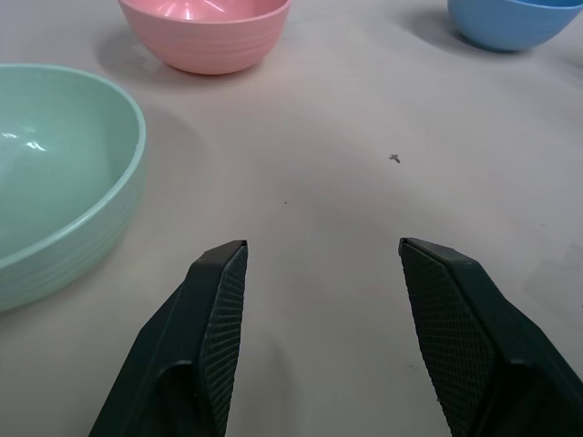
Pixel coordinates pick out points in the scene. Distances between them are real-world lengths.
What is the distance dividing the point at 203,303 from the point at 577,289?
20.9cm

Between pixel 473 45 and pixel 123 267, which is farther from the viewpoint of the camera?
pixel 473 45

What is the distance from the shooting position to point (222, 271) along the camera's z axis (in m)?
0.075

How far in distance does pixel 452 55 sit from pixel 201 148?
0.924ft

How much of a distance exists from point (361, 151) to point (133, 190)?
15.3 centimetres

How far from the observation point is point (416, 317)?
0.092m

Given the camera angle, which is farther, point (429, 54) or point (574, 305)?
point (429, 54)

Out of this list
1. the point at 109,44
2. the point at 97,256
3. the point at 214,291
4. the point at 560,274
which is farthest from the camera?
the point at 109,44

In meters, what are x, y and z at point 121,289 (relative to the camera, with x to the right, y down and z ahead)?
(-0.077, 0.032, 0.161)

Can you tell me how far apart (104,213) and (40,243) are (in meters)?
0.023

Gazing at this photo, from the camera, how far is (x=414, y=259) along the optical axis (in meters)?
0.093

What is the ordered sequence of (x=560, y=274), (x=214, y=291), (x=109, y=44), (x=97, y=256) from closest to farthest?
(x=214, y=291), (x=97, y=256), (x=560, y=274), (x=109, y=44)

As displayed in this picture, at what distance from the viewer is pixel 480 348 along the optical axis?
0.204 ft

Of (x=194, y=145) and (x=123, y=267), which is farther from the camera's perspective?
(x=194, y=145)

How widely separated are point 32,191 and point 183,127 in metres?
0.097

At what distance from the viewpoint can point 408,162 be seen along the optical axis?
0.793 ft

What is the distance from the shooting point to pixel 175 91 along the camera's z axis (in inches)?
10.65

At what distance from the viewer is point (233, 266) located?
0.084 meters

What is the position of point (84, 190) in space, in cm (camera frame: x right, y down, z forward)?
(-11.4, -1.6, 19.7)

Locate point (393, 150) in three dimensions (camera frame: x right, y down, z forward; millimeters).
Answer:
(70, -48, 248)

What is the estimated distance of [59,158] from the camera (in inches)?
8.26

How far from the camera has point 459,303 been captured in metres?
0.069

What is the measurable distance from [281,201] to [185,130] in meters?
0.089
